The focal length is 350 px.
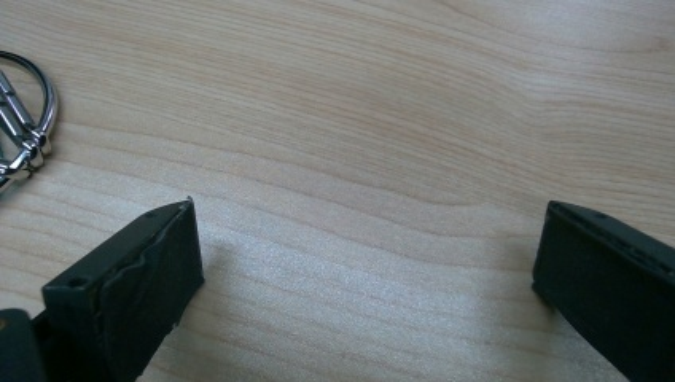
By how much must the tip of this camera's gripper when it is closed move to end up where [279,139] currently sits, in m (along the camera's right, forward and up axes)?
(-0.028, 0.005, 0.024)

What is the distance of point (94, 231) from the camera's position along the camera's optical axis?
10.2 centimetres

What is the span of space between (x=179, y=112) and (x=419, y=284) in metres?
0.099

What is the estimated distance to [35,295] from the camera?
3.68 inches

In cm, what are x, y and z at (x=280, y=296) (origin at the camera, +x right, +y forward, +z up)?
(-1.5, 9.4, -2.9)

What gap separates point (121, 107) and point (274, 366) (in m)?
0.103

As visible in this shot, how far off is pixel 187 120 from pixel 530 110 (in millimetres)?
123

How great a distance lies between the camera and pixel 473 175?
0.367 feet

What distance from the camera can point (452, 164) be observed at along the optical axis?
0.114 m

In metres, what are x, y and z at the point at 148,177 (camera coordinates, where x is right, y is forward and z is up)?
(-0.060, 0.110, 0.004)

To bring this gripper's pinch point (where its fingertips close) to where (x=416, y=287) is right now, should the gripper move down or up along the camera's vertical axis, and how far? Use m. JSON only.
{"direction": "down", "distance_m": 0.020}

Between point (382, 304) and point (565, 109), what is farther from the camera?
point (565, 109)

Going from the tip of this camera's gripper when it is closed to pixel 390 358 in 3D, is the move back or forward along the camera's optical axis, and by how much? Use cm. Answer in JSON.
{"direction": "back", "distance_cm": 2.4}

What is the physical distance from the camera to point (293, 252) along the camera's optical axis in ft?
0.328

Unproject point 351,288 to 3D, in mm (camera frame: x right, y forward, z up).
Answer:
(4, 96, -27)

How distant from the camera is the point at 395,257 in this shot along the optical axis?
100 mm

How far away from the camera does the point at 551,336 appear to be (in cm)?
9.1

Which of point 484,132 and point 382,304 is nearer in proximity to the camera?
point 382,304

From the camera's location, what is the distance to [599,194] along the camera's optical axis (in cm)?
11.0

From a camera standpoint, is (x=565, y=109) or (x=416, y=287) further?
(x=565, y=109)

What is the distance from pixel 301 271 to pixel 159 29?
11.8cm

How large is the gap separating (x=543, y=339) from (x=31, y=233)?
14.8 centimetres

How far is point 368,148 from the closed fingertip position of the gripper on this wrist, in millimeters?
21

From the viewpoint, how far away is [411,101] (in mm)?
126

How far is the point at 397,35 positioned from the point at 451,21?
1.00 inches
